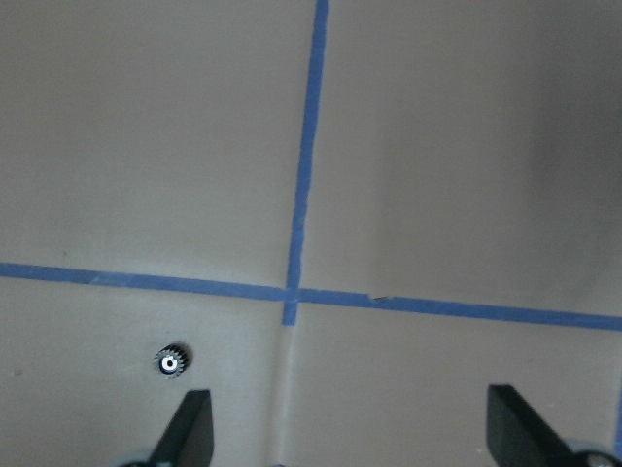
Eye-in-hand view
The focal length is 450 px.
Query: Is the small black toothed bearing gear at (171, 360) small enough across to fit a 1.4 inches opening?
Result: Yes.
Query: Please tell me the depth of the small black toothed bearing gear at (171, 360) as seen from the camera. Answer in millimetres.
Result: 322
